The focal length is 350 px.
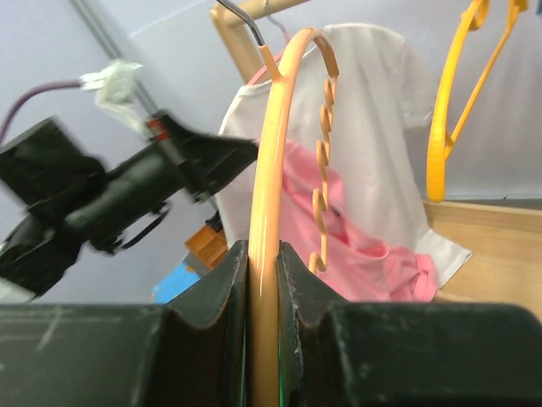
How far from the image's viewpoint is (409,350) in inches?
1.23

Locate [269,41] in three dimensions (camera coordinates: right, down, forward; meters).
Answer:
(-0.003, -0.360, 0.770)

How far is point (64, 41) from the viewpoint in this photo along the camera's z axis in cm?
87.4

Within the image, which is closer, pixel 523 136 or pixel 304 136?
pixel 304 136

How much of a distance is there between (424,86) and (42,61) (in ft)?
2.862

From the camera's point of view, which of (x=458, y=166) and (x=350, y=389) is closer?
(x=350, y=389)

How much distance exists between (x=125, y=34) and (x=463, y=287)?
3.279 feet

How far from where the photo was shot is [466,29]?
33.0 cm

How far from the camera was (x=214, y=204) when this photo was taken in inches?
50.43

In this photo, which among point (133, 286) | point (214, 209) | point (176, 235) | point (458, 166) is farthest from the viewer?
point (214, 209)

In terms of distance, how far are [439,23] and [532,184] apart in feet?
1.328

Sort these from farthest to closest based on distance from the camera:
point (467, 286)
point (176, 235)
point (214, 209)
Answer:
point (214, 209)
point (176, 235)
point (467, 286)

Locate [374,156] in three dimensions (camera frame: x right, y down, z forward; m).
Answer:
(0.183, -0.082, 0.612)

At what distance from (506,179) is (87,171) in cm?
81.3

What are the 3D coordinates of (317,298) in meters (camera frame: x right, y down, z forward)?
(0.011, 0.023, 0.084)

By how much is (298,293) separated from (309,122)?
0.497m

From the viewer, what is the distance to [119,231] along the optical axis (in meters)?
0.354

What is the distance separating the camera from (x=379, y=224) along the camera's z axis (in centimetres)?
65.8

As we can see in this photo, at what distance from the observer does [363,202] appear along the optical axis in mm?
647

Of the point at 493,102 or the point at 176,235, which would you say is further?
the point at 176,235

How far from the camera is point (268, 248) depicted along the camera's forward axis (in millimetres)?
121

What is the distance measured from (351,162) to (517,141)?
359 mm

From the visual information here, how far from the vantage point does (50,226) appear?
1.049ft
